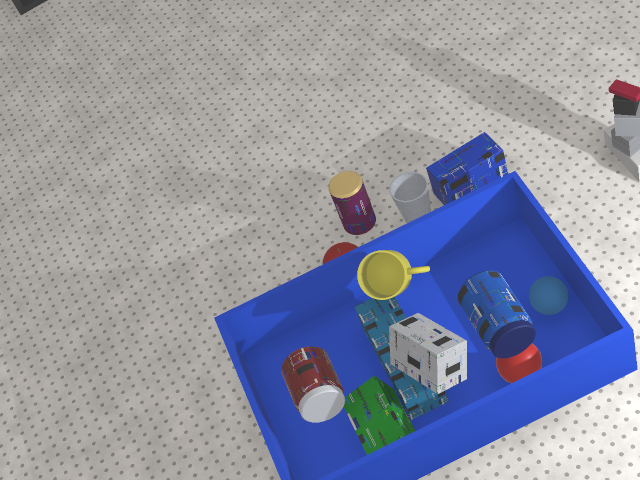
1. Check if the jar near [313, 384] is closer to camera than point [609, 108]. Format: JSON
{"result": true}
2. What distance separates the box near [467, 168] from the camera in metres? Format: JSON
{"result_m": 2.17}
3. I want to know how far the cup near [411, 195] is from the camera. (in metres) Format: JSON
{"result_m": 2.23}
4. If I'm looking through this camera, how far away is point [282, 469] in metres? Format: JSON
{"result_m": 1.83}
5. Point [105, 20] vs point [465, 355]: is the first one farther from the camera? Format: JSON
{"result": true}
